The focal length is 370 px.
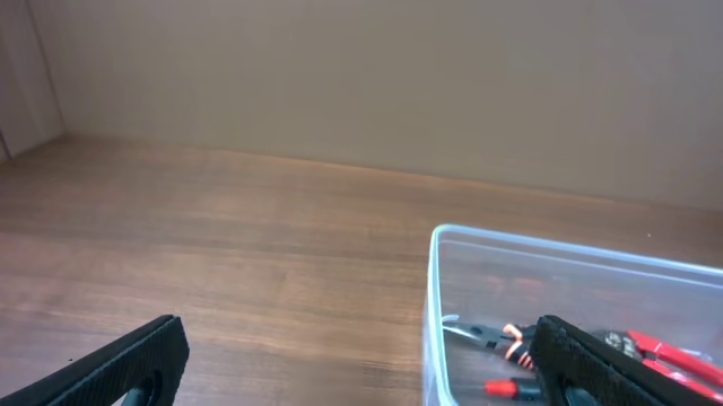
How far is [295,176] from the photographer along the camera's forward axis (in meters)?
0.591

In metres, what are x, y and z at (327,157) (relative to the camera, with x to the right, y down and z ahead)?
(-0.061, -0.082, 0.647)

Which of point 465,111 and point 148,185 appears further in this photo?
point 465,111

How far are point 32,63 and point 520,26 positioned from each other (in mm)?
752

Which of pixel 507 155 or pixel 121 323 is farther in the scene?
pixel 507 155

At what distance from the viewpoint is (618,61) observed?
53.6 cm

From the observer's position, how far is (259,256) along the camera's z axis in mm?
425

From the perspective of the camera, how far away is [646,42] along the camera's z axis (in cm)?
52.0

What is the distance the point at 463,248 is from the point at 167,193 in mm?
406

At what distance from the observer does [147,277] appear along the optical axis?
0.379 meters

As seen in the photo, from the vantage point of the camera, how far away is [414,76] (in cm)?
56.7

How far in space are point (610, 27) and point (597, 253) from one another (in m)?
0.361

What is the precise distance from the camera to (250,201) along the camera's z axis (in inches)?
20.38

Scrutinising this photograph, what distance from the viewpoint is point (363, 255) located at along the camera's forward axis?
0.448m

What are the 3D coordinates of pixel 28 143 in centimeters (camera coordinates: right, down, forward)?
(-53.8, -9.7, 58.6)

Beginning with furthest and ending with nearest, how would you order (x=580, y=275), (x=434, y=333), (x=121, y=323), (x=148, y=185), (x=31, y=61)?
(x=31, y=61), (x=148, y=185), (x=580, y=275), (x=121, y=323), (x=434, y=333)

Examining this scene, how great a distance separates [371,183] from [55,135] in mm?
552

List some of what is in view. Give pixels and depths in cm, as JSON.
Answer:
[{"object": "plain wall", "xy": [373, 78], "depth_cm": 57.2}, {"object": "pliers", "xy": [504, 336], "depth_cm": 35.4}]
